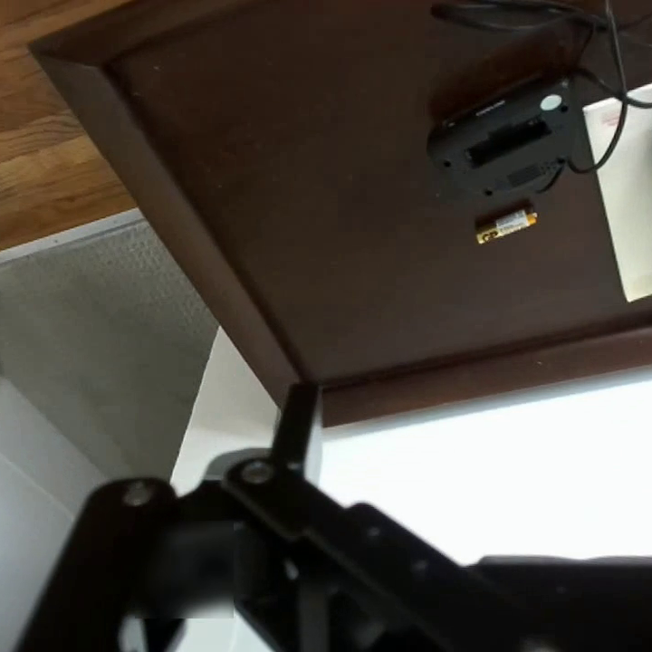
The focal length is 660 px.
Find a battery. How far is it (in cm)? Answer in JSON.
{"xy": [513, 223], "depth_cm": 52.9}
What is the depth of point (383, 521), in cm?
9.5
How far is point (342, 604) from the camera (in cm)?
9.8
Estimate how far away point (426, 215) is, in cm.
54.1
